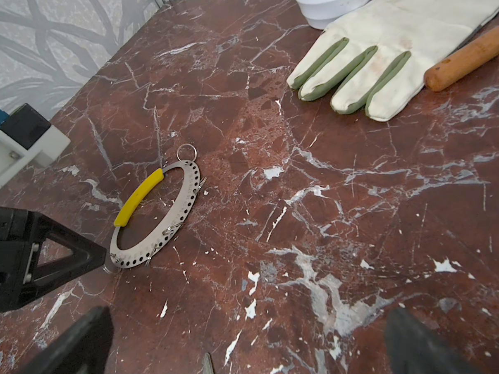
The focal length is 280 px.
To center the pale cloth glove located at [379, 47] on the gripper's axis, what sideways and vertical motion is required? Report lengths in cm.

right by 15.4 cm and up by 5.3 cm

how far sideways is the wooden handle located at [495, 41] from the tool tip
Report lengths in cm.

right by 23.2 cm

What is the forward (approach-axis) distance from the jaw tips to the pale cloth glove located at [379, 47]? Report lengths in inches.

10.4 in

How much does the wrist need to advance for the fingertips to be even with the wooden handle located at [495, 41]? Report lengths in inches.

8.2 in

